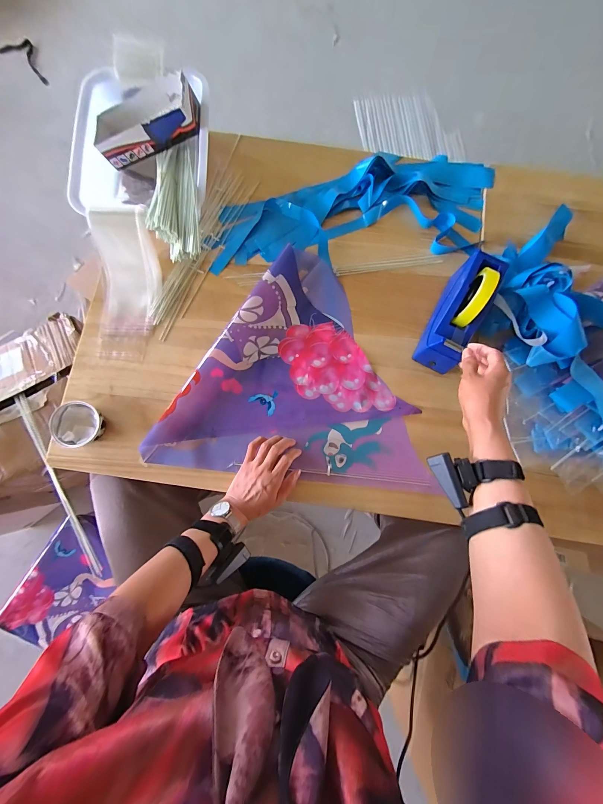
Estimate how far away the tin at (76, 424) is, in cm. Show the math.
Opposite edges: (48, 425), (105, 424)
Physical span ≈ 10.2 cm
Apparent span = sqrt((105 - 48)^2 + (425 - 424)^2) = 57 px
Focal length ≈ 300 px
Distance from the camera = focal length * physical span / apparent span = 300 * 10.2 / 57 = 53.7 cm
